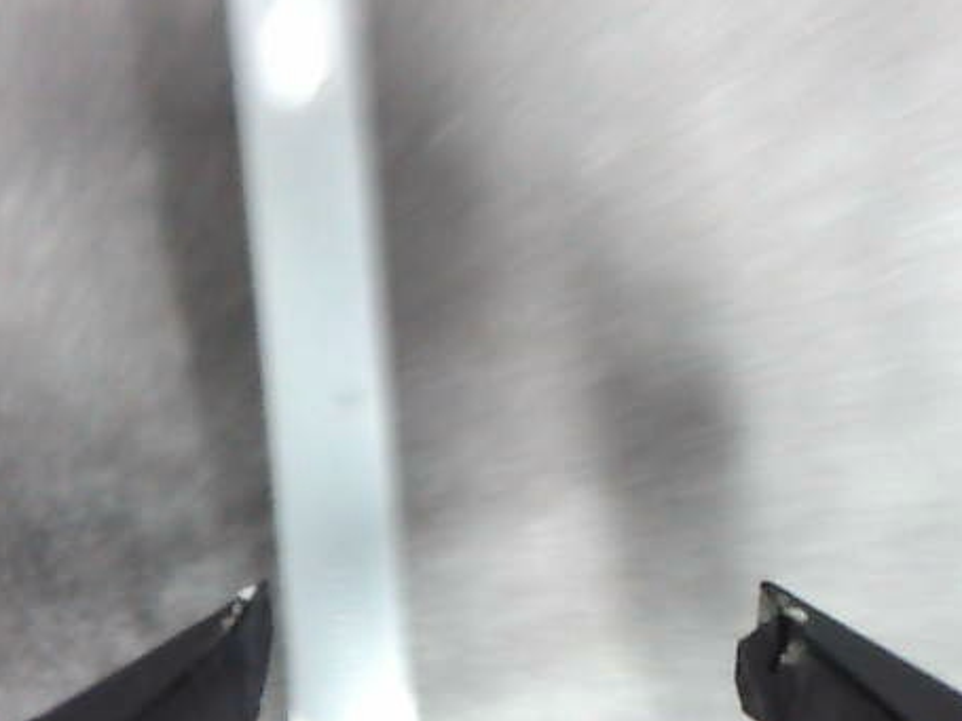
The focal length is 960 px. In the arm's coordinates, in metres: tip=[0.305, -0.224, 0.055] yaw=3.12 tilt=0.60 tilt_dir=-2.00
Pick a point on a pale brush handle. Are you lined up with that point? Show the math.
Pale brush handle: pixel (328, 402)
Where the gripper would land if lowered vertically: (446, 643)
Gap right in the picture ≈ -0.023 m
Gap up in the picture ≈ 0.040 m
Picture right, in the arm's axes = (cos(yaw), sin(yaw)) = (cos(3.12), sin(3.12)) = (-1.000, 0.022)
Picture up, in the arm's axes = (-sin(yaw), cos(yaw)) = (-0.022, -1.000)
Move = gap right × picture right + gap up × picture up = -0.023 × (-1.000, 0.022) + 0.040 × (-0.022, -1.000) = (0.022, -0.041) m
Target = tip + move = (0.305, -0.224) + (0.022, -0.041) = (0.327, -0.265) m
Length of the move = √(0.022² + (-0.041)²) = 0.047 m
Lined up (within 0.02 m)? 0.047 ≥ 0.02, so no
